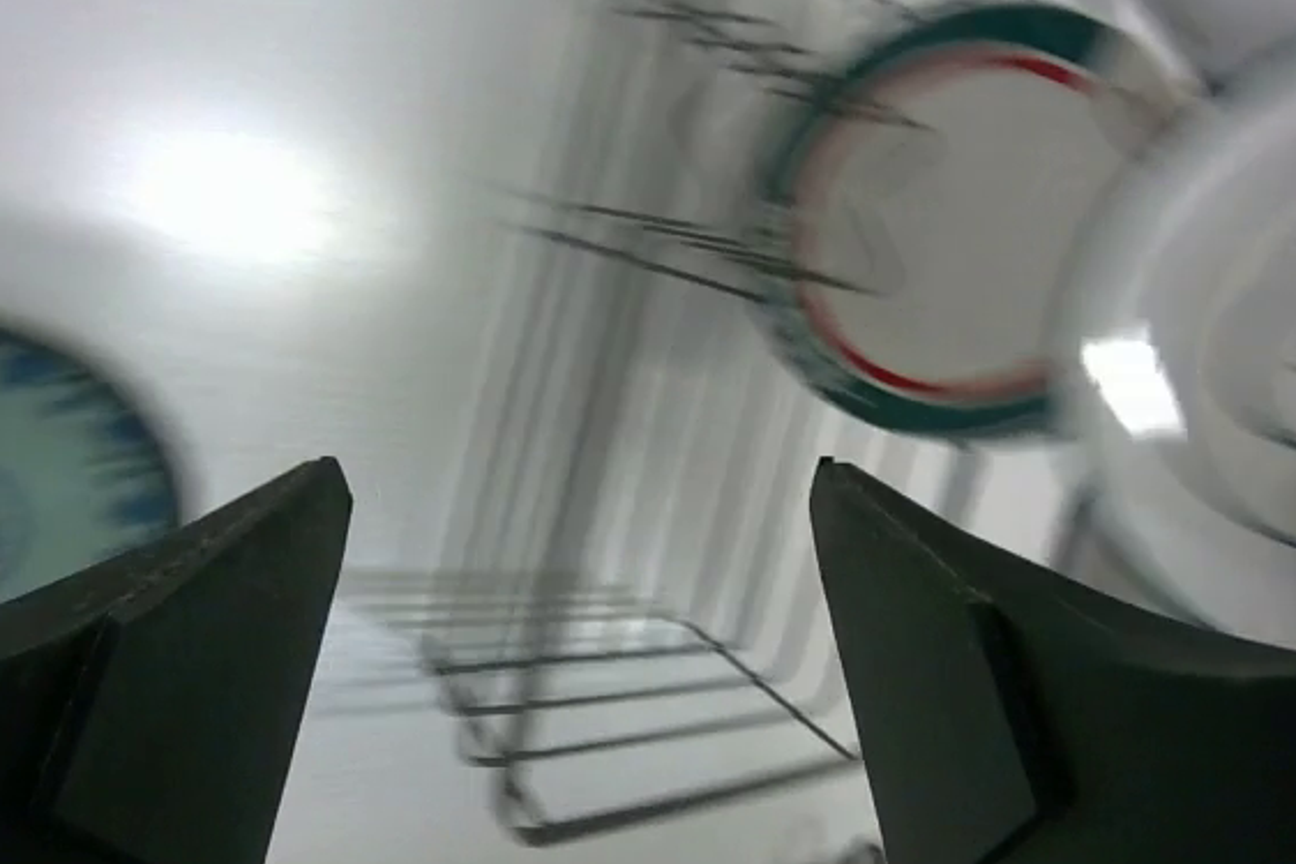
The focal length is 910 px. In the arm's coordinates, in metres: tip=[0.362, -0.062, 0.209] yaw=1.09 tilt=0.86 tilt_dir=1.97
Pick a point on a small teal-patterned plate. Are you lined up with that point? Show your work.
Small teal-patterned plate: pixel (19, 468)
Where the gripper would land if lowered straight down: (232, 301)
Gap right in the picture ≈ -0.070 m
Gap up in the picture ≈ -0.045 m
Picture right, in the arm's axes = (cos(yaw), sin(yaw)) = (cos(1.09), sin(1.09)) = (0.462, 0.887)
Picture up, in the arm's axes = (-sin(yaw), cos(yaw)) = (-0.887, 0.462)
Move = gap right × picture right + gap up × picture up = -0.070 × (0.462, 0.887) + (-0.045) × (-0.887, 0.462) = (0.008, -0.083) m
Goal = tip + move = (0.362, -0.062) + (0.008, -0.083) = (0.370, -0.145) m
Length of the move = √(0.008² + (-0.083)²) = 0.083 m
Lined up (within 0.02 m)? 0.083 ≥ 0.02, so no
